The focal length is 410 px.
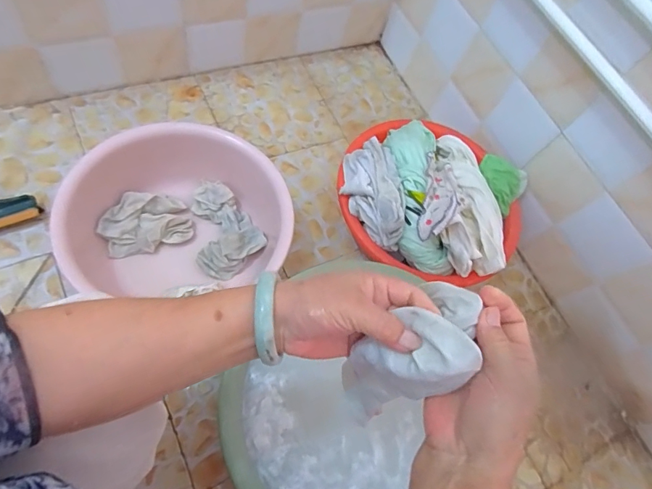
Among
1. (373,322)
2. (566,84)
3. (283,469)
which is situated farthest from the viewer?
(566,84)

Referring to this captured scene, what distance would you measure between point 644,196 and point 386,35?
0.81 m

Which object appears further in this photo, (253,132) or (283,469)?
(253,132)

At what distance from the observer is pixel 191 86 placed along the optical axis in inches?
40.59

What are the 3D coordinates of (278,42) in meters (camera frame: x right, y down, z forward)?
(-0.126, -0.532, 1.084)

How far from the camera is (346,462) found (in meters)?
0.64

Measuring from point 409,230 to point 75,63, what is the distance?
795mm

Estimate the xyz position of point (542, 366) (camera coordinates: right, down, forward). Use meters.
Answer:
(0.479, 0.271, 0.913)

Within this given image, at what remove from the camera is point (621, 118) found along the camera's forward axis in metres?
0.70

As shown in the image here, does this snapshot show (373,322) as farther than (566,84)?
No

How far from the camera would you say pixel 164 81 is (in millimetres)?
1023

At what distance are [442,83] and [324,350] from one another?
0.94m

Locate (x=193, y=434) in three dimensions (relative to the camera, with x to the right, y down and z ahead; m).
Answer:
(-0.231, 0.331, 0.720)

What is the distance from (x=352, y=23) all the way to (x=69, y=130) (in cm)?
75.7

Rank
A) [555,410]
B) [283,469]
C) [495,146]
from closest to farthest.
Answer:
[283,469] < [555,410] < [495,146]

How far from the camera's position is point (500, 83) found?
0.93 m

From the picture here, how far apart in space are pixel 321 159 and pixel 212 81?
344 millimetres

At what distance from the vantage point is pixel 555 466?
32.19 inches

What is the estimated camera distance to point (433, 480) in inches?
11.55

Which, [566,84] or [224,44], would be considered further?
[224,44]

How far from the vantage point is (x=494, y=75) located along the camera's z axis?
0.92m

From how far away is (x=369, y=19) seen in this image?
3.711ft

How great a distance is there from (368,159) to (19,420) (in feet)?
2.23
